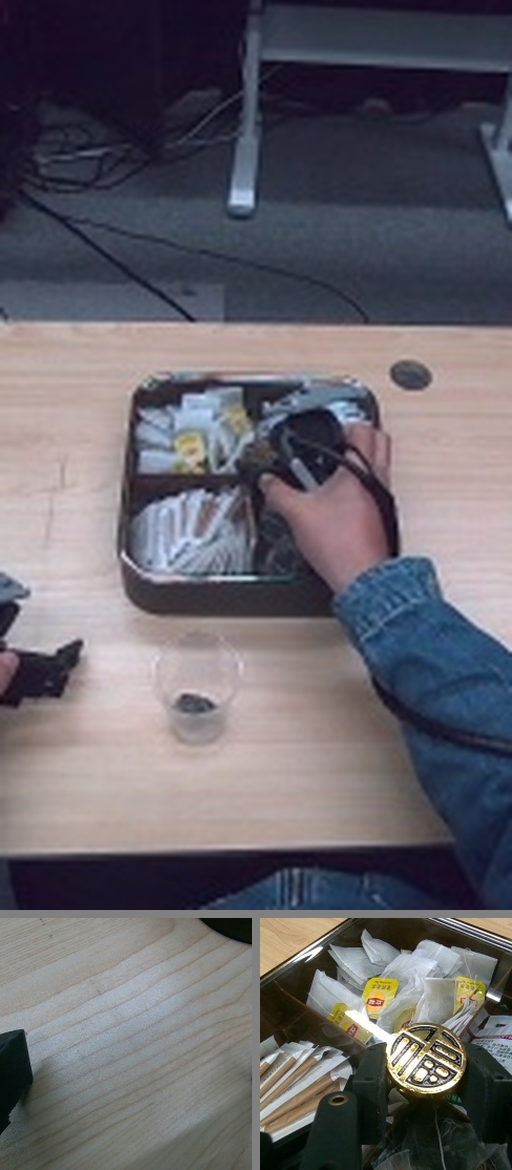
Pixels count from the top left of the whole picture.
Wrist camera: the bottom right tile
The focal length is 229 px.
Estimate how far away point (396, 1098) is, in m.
0.106
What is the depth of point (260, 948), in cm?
26.4
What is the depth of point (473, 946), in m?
0.181
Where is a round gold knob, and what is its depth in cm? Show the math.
Pixel: (426, 1056)
Endpoints: (386, 1059), (466, 1059)
Size in pixels = 466 - 386 = 80 px
Real size: about 3.1 cm
Depth = focal length * real size / size in pixels = 229 * 3.1 / 80 = 8.9 cm
